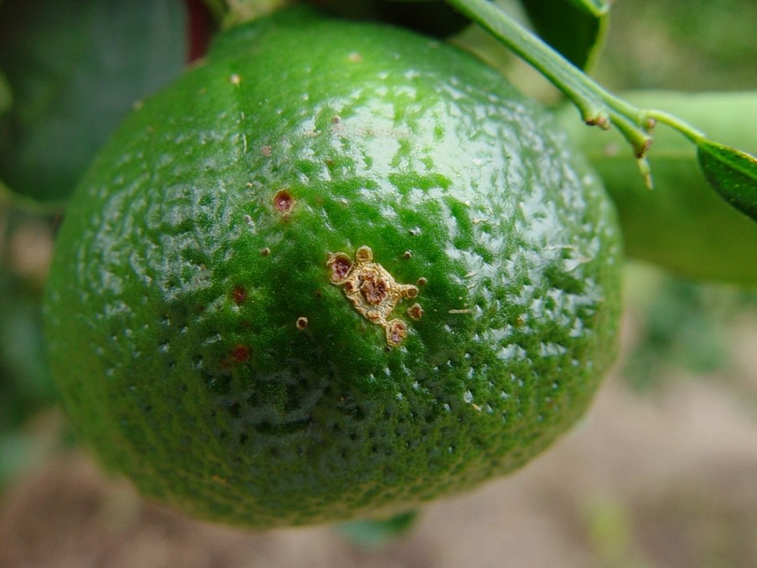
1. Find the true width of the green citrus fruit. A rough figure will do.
5 centimetres
